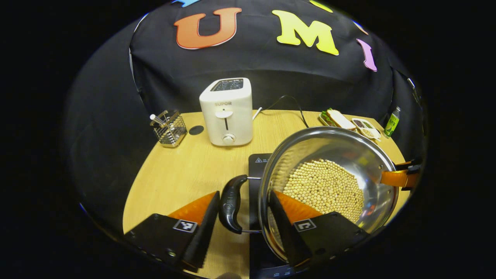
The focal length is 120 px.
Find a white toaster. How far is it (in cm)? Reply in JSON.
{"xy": [226, 96], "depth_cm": 24.5}
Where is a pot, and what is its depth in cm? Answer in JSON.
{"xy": [331, 143], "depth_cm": 20.0}
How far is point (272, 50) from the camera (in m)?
0.381
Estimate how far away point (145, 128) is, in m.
0.486
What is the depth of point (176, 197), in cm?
22.1
